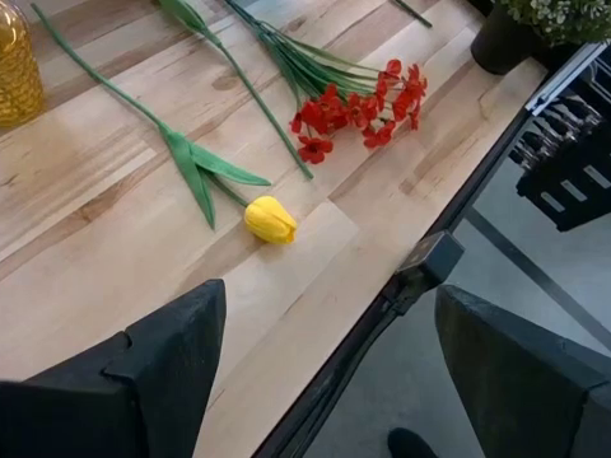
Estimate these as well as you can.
What is the distance between the camera and the spot at pixel (x=267, y=45)? Give it in millimeters.
453 millimeters.
Depth of the spot at pixel (x=117, y=155) from the viewer? Give it in millimeters.
352 millimeters.
Estimate depth: the spot at pixel (x=369, y=69). Give it in millimeters.
488 millimeters.
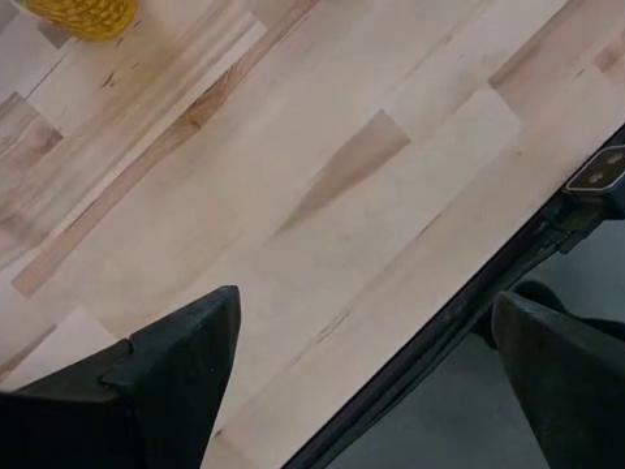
What is the distance between the camera and the spot at pixel (x=542, y=220)? Give it in millimeters.
303 millimeters.
Depth of the spot at pixel (x=116, y=232) from the viewer? Give it in millimeters.
299 millimeters.
Estimate depth: the spot at pixel (x=146, y=447). Give it in millimeters.
67 millimeters.
